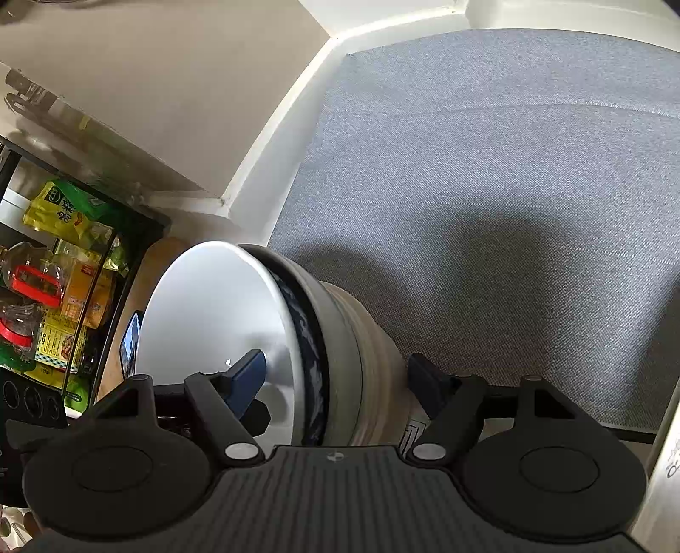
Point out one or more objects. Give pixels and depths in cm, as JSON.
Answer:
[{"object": "yellow-green packets", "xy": [64, 213], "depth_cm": 39.4}]

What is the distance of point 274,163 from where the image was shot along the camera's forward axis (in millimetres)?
326

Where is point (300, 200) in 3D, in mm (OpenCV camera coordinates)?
(-28, -74, 289)

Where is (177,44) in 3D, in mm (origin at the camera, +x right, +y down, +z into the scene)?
(-150, -232, 224)

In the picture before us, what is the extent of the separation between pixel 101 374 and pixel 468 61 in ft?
2.426

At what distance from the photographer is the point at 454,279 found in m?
0.176

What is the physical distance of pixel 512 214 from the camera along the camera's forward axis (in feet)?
0.537

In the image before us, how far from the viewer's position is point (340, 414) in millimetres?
114

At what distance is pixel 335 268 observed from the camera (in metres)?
0.234

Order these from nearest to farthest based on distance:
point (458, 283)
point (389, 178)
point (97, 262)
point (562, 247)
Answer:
point (562, 247)
point (458, 283)
point (389, 178)
point (97, 262)

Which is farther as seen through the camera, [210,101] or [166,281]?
[210,101]

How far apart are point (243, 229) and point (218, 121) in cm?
11.8

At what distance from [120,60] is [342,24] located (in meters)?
0.233

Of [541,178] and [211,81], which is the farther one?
[211,81]

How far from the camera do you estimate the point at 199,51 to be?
24.3 cm

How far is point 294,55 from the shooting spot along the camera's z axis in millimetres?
312

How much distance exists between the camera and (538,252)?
0.483 feet

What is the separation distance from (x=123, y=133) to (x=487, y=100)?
31.1cm
